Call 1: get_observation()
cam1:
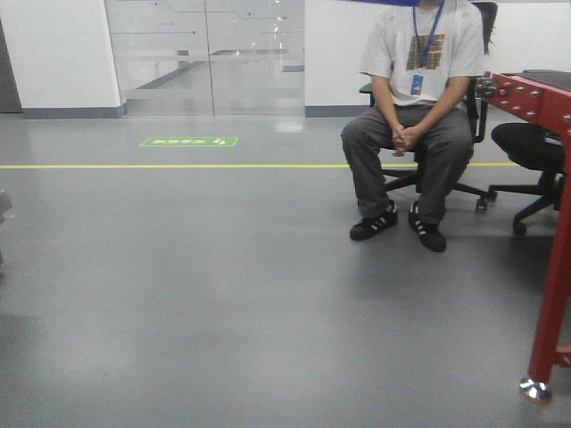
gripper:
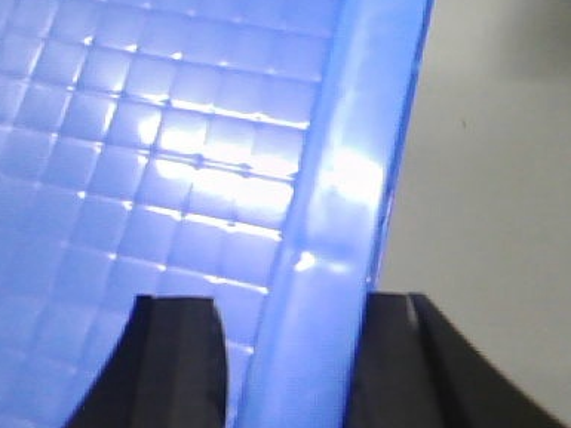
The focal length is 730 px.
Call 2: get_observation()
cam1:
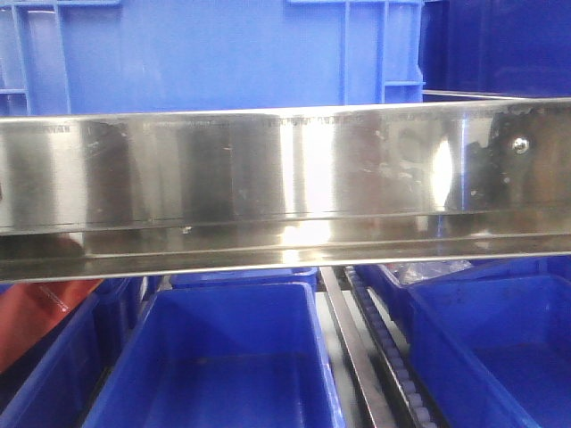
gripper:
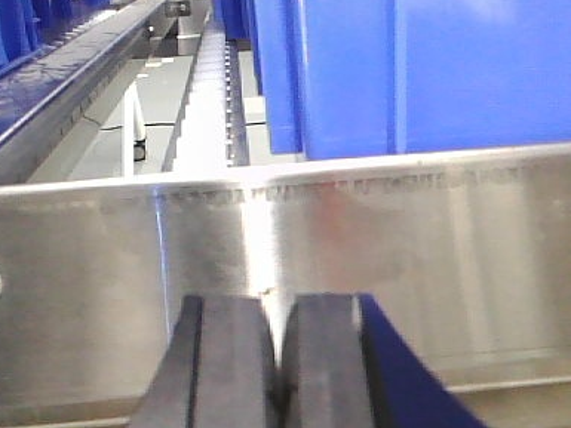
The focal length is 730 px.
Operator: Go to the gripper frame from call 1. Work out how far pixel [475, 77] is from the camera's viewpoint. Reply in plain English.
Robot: I'd estimate 1.43 m.
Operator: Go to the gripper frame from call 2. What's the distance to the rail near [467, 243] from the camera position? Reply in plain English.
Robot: Close to 0.22 m.
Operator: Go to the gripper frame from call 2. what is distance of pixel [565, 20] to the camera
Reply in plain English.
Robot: It's 0.22 m away.
